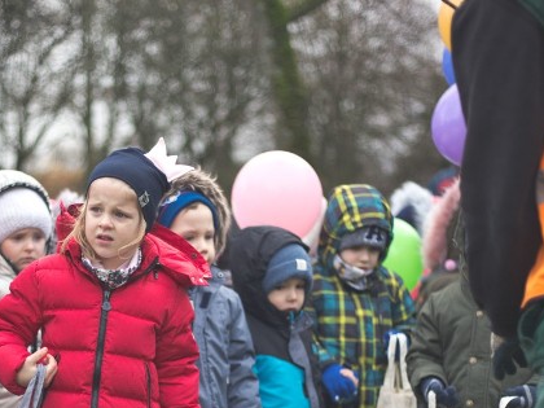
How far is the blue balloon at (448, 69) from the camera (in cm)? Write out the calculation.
Endpoints: (444, 48), (450, 86)
Physical size ≈ 20.4 cm
Apparent size = √((450 - 444)² + (86 - 48)²) = 38 px
Focal length ≈ 1160 px
Distance = focal length × physical size / apparent size = 1160 × 20.4 / 38 = 622.7 cm
